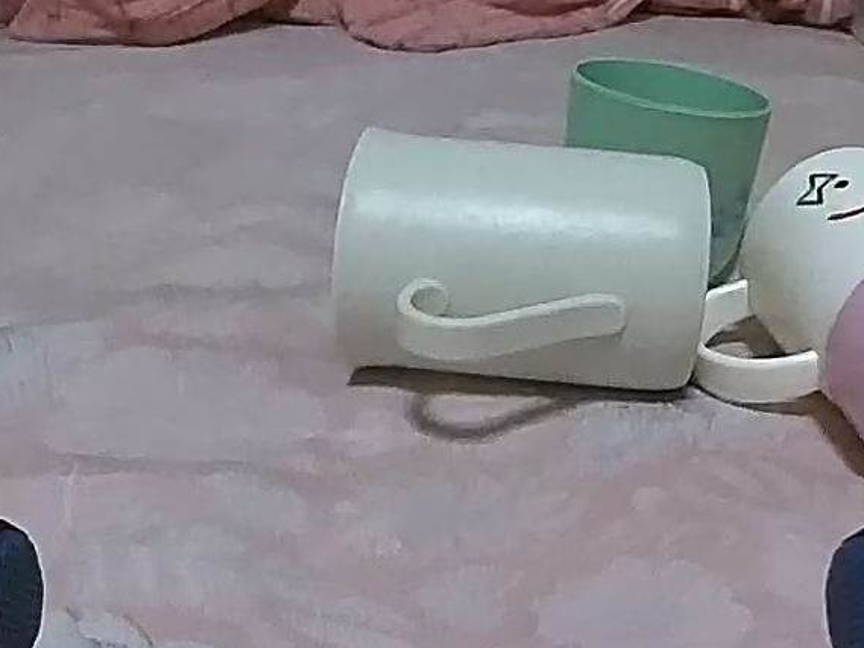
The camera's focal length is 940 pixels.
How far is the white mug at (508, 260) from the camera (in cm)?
27.6
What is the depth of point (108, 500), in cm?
22.0
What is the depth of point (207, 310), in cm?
34.8
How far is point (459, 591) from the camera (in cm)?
19.8
